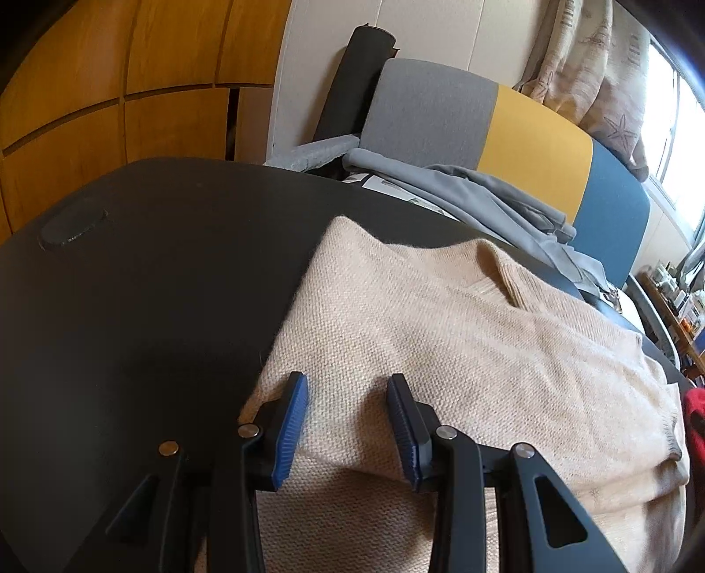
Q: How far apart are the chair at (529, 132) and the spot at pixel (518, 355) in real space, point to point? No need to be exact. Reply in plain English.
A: Going straight from the chair at (529, 132) to the spot at pixel (518, 355) covers 840 millimeters.
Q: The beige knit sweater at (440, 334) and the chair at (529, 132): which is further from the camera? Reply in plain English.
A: Between the beige knit sweater at (440, 334) and the chair at (529, 132), the one lying at greater depth is the chair.
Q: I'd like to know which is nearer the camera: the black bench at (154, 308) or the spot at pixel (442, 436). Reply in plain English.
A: Of the two, the black bench at (154, 308) and the spot at pixel (442, 436), the one nearest the camera is the spot at pixel (442, 436).
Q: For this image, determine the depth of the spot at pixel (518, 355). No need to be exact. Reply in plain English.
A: The distance from the camera to the spot at pixel (518, 355) is 135 millimeters.
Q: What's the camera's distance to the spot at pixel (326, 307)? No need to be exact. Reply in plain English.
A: The camera is separated from the spot at pixel (326, 307) by 146 millimeters.
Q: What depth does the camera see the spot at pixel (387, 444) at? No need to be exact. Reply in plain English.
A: In this image, the depth of the spot at pixel (387, 444) is roughly 98 millimeters.
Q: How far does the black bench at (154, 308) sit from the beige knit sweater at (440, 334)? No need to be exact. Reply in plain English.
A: As the crow flies, the beige knit sweater at (440, 334) to the black bench at (154, 308) is 182 millimeters.
